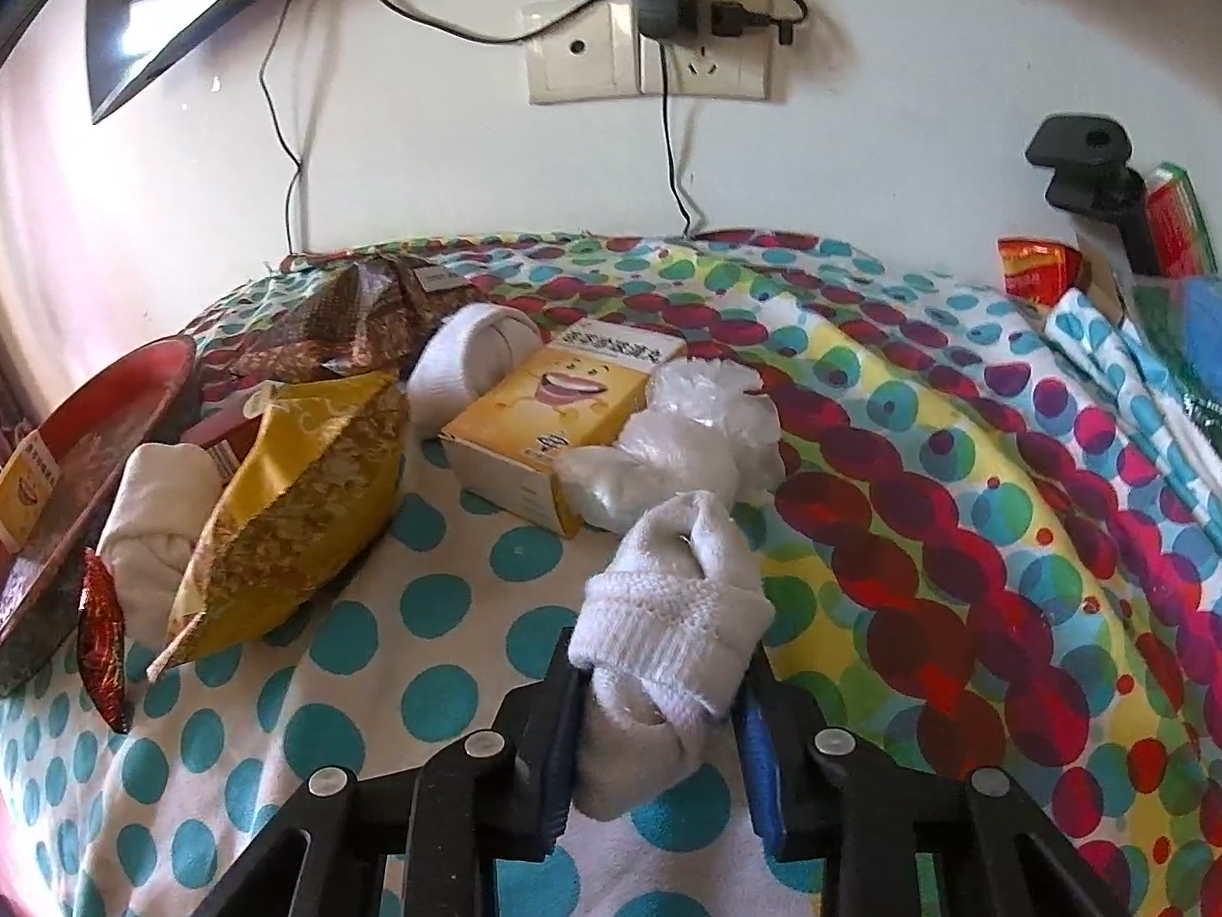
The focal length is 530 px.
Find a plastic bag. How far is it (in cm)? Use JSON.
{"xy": [701, 434], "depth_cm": 15.1}
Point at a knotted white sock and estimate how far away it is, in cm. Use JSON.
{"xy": [672, 624], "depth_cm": 9.3}
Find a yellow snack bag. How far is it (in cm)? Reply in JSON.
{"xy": [314, 489], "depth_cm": 11.4}
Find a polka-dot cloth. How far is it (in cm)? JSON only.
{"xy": [1002, 570], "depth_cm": 15.3}
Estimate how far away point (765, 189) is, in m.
0.325
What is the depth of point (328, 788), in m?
0.060
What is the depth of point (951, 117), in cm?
24.6
